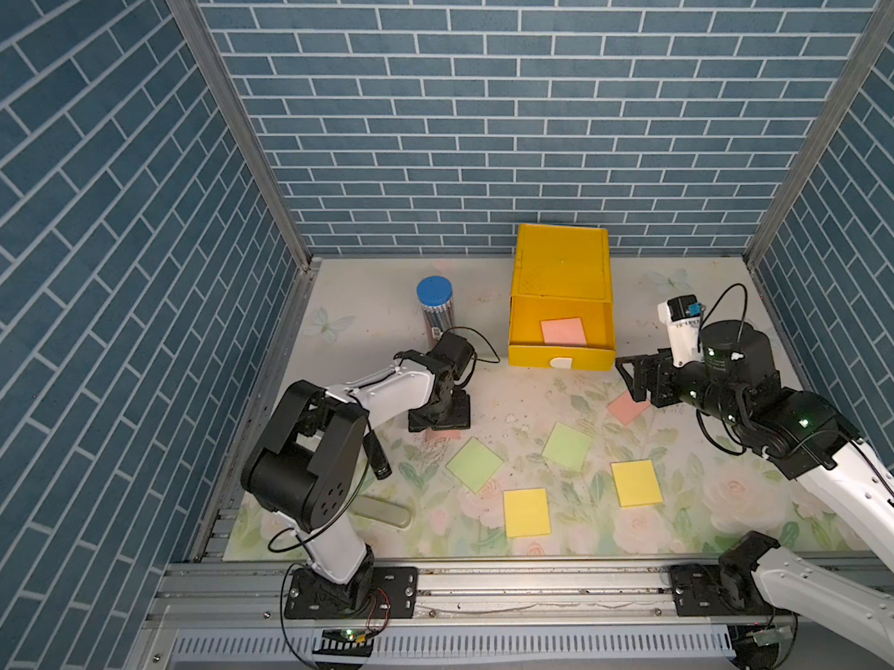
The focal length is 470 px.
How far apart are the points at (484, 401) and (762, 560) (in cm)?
53.6
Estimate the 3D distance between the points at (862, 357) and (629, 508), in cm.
52.9
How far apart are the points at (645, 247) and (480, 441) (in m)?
0.676
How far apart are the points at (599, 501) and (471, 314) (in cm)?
49.0
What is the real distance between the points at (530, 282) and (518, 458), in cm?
33.6
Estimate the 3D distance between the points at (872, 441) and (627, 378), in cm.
56.5
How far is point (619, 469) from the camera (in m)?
0.881
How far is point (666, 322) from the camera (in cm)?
64.0
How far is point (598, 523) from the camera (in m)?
0.826
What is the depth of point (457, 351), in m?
0.780
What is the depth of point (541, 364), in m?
0.831
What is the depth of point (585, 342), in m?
0.875
